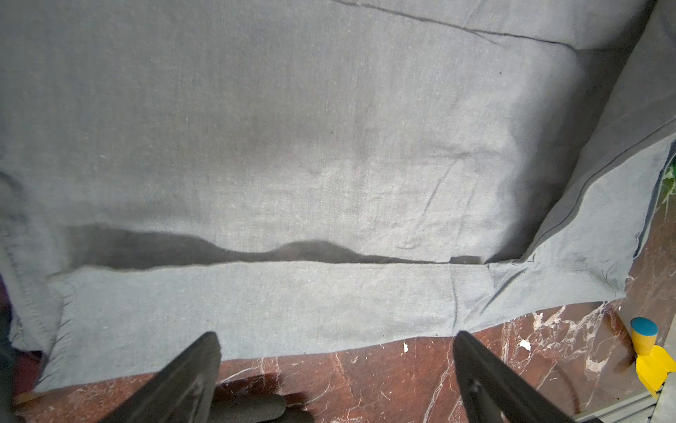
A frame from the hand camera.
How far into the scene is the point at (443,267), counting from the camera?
approximately 23 centimetres
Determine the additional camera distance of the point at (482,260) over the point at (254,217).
approximately 7 centimetres
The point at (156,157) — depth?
approximately 14 centimetres
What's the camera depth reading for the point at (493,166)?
approximately 21 centimetres
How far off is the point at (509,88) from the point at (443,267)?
approximately 16 centimetres
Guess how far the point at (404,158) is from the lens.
approximately 19 centimetres
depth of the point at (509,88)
approximately 20 centimetres
